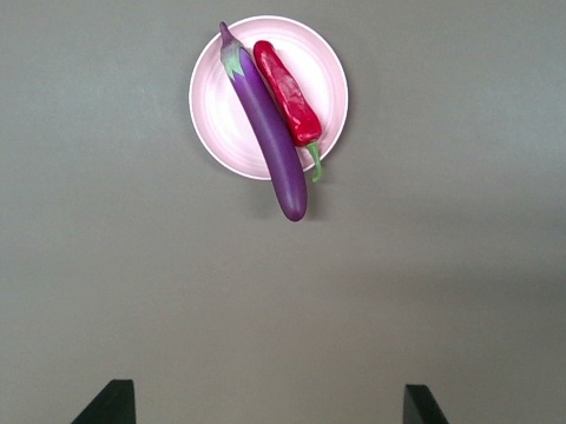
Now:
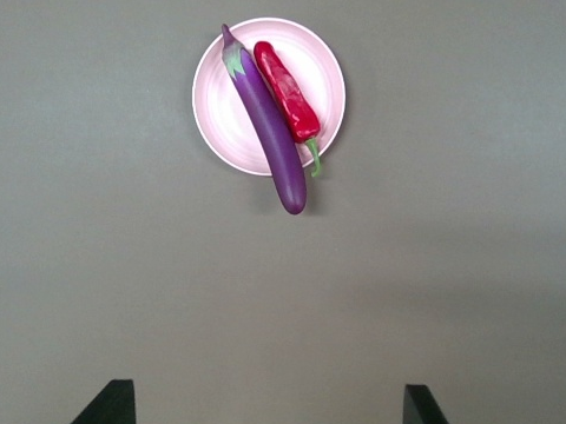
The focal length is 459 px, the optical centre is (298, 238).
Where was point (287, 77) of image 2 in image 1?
[287, 78]
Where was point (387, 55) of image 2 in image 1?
[392, 56]
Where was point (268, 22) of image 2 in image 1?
[268, 21]
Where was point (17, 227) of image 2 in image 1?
[8, 231]
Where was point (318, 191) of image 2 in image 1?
[320, 195]
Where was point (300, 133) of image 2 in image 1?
[300, 137]
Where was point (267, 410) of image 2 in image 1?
[265, 416]
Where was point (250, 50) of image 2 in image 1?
[249, 49]
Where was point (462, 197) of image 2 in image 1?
[467, 203]
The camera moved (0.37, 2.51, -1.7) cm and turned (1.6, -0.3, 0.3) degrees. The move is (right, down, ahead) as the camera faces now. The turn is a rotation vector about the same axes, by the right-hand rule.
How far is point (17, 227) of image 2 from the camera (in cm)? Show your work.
Same point in image 1: (8, 231)
Lens distortion: small
With the camera's turn undone = (8, 231) rotated by (-1.6, 0.3, -0.3) degrees = (11, 245)
Parallax in y = 245 − 227 = 18 px
Pixels from centre = 245 − 238 = 7 px
Depth = (focal length × move down − pixels from centre × move ahead) ÷ parallax = (459 × 2.51 − 7 × (-1.7)) ÷ 18 = (1152.09 − (-11.9)) ÷ 18 = 1163.99 ÷ 18 = 64.7 cm
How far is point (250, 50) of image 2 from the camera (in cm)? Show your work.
Same point in image 1: (249, 49)
Lens distortion: small
With the camera's turn undone = (249, 49) rotated by (-1.6, 0.3, -0.3) degrees = (251, 64)
Parallax in y = 64 − 50 = 14 px
Pixels from centre = 64 − 238 = -174 px
Depth = (focal length × move down − pixels from centre × move ahead) ÷ parallax = (459 × 2.51 − (-174) × (-1.7)) ÷ 14 = (1152.09 − 295.8) ÷ 14 = 856.29 ÷ 14 = 61.2 cm
